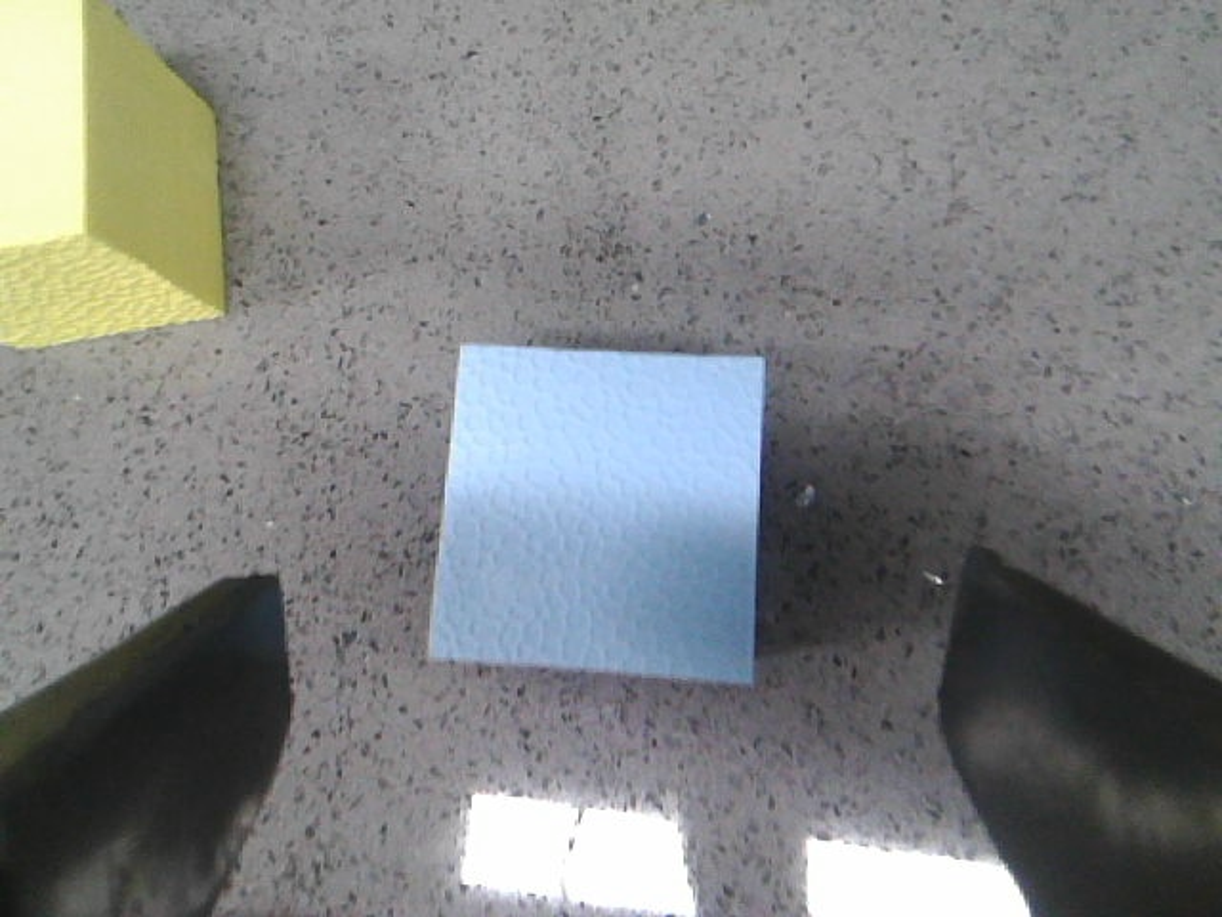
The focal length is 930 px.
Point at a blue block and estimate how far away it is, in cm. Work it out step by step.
Pixel: (600, 530)
Endpoints: (591, 668), (605, 352)
Span in the image = sqrt((605 - 591)^2 + (668 - 352)^2) = 316 px
True span: about 5.9 cm
Distance from the camera = focal length * true span / span in the image = 930 * 5.9 / 316 = 17.4 cm
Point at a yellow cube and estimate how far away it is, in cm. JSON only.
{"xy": [107, 148], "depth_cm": 21.4}
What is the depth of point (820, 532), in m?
0.230
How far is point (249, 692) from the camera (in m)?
0.089
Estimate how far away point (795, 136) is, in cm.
25.3
